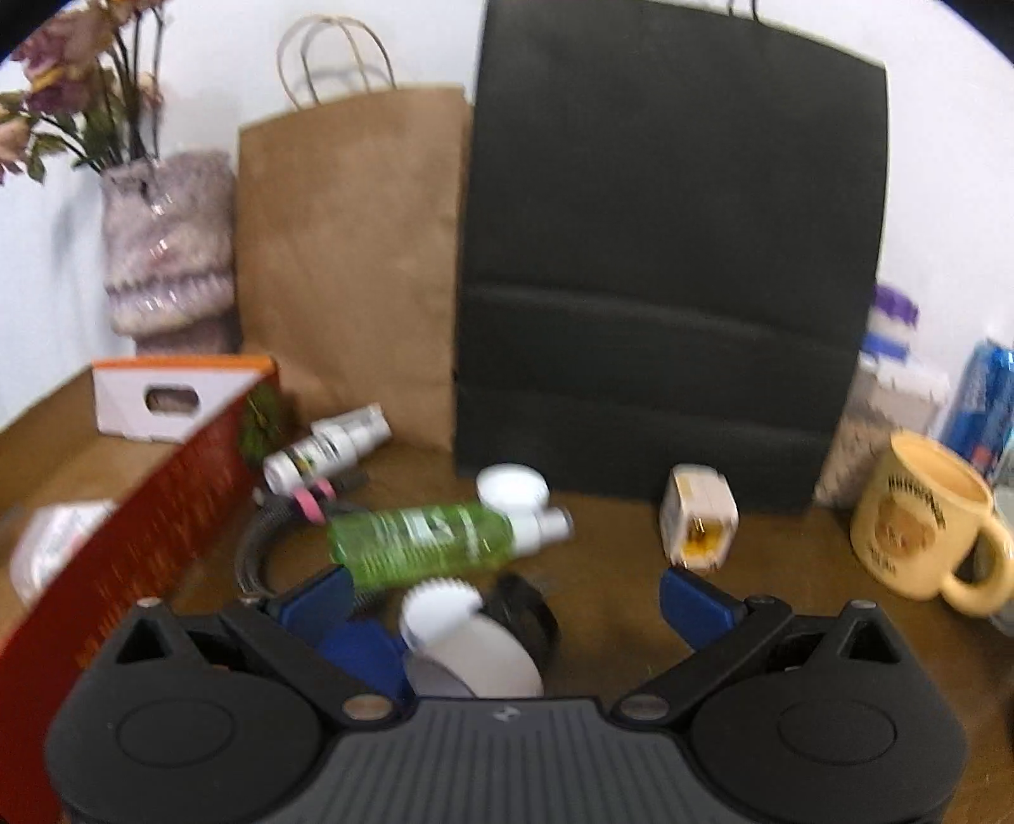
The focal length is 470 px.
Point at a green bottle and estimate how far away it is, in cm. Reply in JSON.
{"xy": [399, 547], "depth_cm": 20.9}
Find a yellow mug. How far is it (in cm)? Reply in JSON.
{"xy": [910, 550], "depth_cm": 21.9}
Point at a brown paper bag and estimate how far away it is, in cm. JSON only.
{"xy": [350, 187], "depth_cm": 29.0}
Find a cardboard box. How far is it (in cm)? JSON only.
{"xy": [177, 493], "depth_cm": 20.3}
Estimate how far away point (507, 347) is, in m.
0.280
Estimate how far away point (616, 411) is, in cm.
28.7
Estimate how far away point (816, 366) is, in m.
0.251
